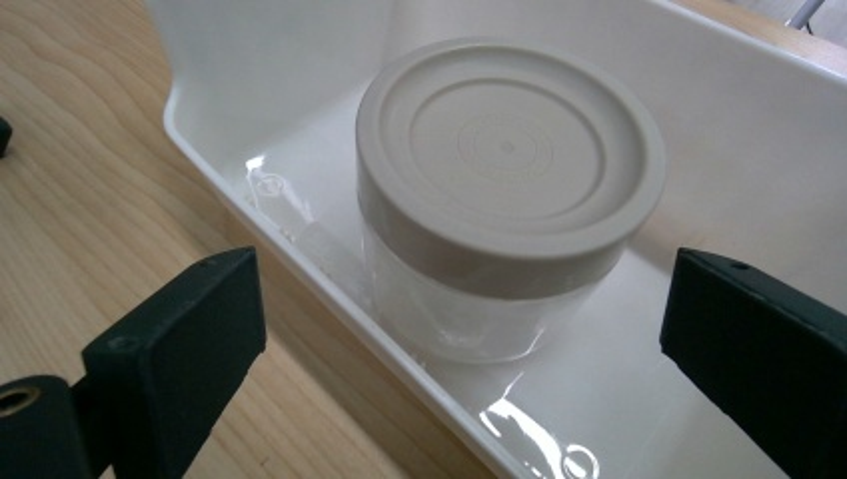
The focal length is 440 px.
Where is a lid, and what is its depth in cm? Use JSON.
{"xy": [510, 144], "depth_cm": 11.7}
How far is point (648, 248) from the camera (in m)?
0.196
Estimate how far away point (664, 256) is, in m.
0.194
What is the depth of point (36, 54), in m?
0.260
